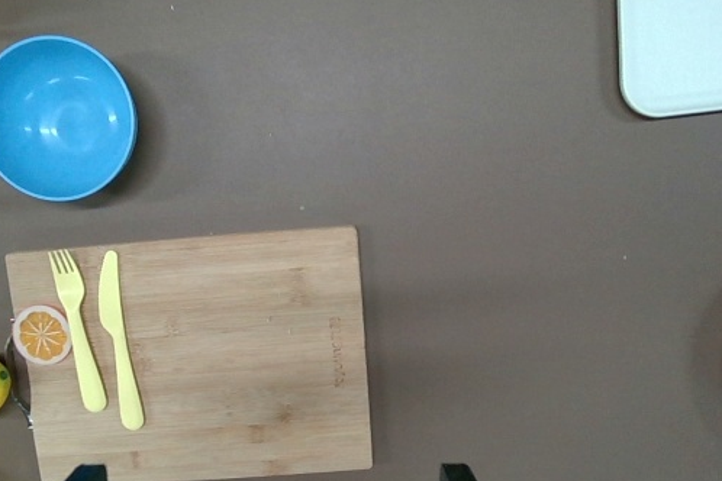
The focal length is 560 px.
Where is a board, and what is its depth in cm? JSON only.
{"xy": [235, 346], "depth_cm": 53.8}
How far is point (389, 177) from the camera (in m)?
0.524
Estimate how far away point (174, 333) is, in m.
0.537
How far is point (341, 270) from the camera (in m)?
0.526
